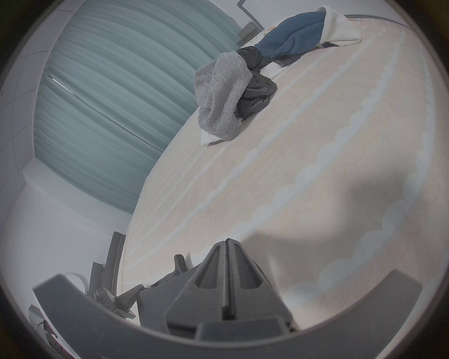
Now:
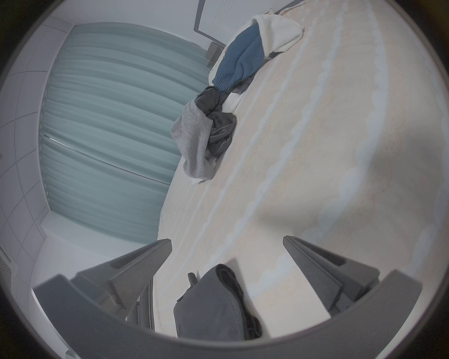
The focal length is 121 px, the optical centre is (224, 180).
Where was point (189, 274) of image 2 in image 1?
[177, 256]
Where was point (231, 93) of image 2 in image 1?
[273, 63]
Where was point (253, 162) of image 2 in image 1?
[309, 122]
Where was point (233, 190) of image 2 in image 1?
[274, 151]
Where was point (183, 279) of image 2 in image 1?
[161, 258]
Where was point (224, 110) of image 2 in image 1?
[262, 74]
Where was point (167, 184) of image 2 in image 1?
[160, 152]
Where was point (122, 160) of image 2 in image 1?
[119, 115]
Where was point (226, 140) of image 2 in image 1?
[263, 101]
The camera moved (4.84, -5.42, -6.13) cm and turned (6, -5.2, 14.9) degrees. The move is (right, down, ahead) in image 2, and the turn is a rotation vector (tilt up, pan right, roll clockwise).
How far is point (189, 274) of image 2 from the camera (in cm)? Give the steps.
Same point in image 1: (177, 256)
Lens distortion: too large to triangulate
Estimated depth ≈ 20.0 cm
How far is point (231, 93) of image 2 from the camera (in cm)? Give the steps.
Same point in image 1: (273, 63)
Lens distortion: too large to triangulate
Estimated depth ≈ 31.3 cm
